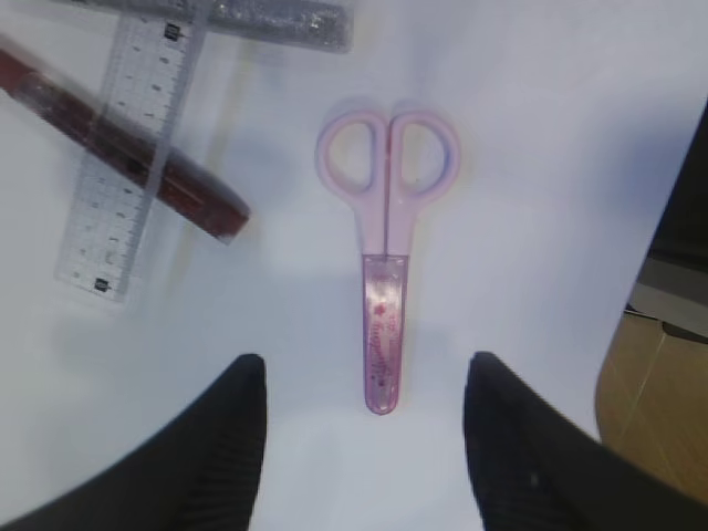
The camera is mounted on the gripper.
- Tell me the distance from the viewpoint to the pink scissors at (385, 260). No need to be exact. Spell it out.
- Twenty-one centimetres
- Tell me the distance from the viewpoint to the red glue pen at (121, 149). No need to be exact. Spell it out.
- Twenty-one centimetres
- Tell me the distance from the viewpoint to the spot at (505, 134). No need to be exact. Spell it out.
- Twenty centimetres
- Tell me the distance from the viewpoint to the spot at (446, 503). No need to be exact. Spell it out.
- Twenty-four centimetres
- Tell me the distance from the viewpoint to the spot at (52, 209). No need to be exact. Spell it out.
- Twenty-three centimetres
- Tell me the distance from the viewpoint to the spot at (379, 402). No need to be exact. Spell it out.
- Twenty-three centimetres
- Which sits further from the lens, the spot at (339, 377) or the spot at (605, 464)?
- The spot at (339, 377)
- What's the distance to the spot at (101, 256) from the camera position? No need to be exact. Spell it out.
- Twenty-two centimetres
